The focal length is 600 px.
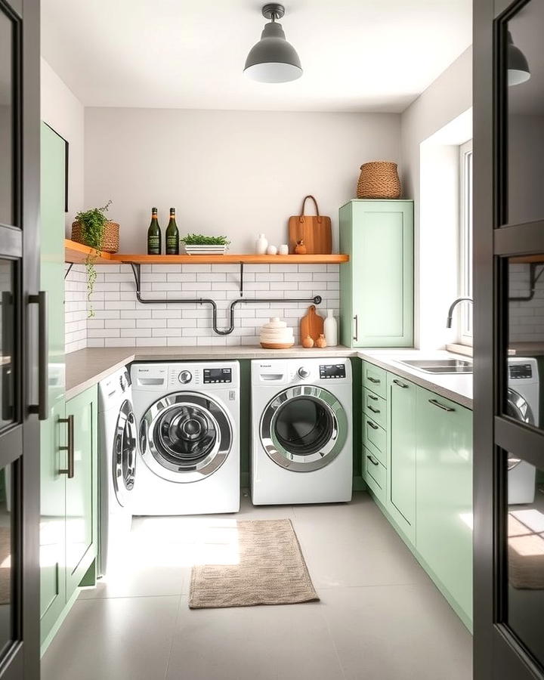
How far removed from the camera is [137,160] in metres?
4.38

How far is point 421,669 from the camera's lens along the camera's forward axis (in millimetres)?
2143

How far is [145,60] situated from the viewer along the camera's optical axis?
3475 millimetres

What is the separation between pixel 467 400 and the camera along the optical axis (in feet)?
7.15

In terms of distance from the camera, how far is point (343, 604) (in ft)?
8.58

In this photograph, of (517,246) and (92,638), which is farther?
(92,638)

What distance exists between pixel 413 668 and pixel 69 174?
3397mm

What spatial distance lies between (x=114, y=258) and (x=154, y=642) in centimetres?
248

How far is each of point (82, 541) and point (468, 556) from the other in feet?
5.06

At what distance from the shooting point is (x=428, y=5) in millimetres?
2824

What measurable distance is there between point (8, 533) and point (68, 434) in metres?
1.00

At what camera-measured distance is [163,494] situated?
3.71m

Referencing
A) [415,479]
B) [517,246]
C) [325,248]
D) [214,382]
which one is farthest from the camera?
[325,248]

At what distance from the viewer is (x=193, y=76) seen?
3.74 metres

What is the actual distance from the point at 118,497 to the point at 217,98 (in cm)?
273

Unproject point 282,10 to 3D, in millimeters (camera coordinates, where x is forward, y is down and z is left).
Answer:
(2830, -1544, -48)

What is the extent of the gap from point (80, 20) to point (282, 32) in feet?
3.28

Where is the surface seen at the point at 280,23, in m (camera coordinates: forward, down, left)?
(2.99, -1.57, -0.04)

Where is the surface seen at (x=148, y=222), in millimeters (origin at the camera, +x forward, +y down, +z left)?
(4383, -852, 896)

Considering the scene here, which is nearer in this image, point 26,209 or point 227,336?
point 26,209

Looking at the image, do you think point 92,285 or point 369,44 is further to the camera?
point 92,285

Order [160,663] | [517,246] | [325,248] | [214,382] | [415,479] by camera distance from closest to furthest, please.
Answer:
1. [517,246]
2. [160,663]
3. [415,479]
4. [214,382]
5. [325,248]

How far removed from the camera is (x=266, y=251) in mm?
4258
